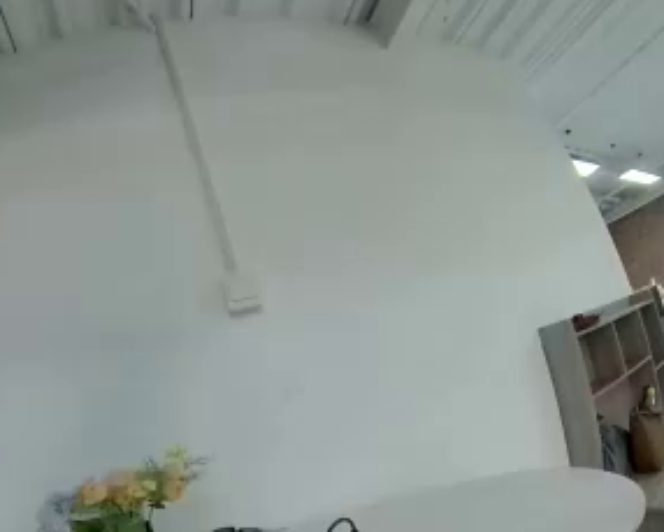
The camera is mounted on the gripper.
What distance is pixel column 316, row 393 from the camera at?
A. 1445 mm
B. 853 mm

B.

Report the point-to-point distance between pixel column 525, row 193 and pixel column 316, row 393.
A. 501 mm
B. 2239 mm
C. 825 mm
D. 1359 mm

D.

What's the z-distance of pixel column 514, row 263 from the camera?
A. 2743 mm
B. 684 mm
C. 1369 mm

C.

